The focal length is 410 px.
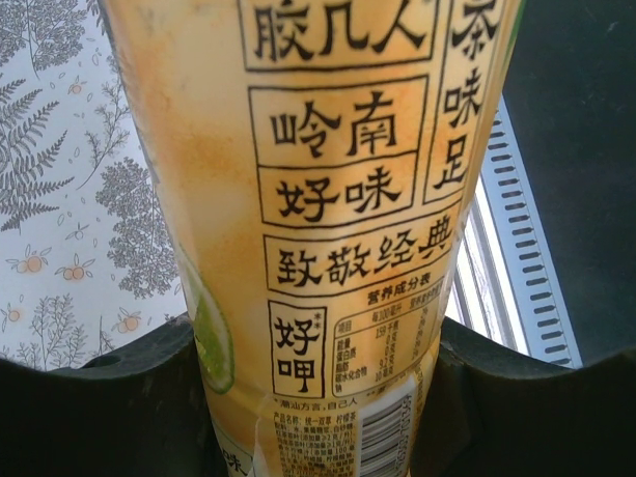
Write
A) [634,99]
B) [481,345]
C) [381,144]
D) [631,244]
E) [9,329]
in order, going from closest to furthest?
1. [381,144]
2. [481,345]
3. [9,329]
4. [631,244]
5. [634,99]

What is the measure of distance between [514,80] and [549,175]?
0.309 feet

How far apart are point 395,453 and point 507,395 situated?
4.1 centimetres

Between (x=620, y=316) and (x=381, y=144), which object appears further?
(x=620, y=316)

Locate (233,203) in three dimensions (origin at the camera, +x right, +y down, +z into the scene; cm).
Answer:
(-1.1, -0.5, 5.3)

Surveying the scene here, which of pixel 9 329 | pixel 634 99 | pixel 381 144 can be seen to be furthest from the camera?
pixel 634 99

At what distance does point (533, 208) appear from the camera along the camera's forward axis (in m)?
0.35

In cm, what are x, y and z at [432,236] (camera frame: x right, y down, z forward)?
(1.8, 0.0, 6.4)

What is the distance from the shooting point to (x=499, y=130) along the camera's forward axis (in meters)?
0.36

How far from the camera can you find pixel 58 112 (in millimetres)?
349

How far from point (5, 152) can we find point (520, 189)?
0.45 meters

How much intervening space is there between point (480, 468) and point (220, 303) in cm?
5.3

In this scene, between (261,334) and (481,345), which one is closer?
(261,334)

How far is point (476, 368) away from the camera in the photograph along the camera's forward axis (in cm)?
7.1

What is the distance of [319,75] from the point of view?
45 mm

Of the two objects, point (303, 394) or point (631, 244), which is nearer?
point (303, 394)

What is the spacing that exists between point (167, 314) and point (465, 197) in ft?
1.00

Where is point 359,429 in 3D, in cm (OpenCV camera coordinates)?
(0.8, 3.7, 7.9)

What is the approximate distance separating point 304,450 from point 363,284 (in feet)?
0.13

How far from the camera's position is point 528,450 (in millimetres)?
56

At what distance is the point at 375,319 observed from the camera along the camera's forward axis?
6.7cm

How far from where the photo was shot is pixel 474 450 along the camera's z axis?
2.79 inches

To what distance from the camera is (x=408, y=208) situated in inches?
2.29
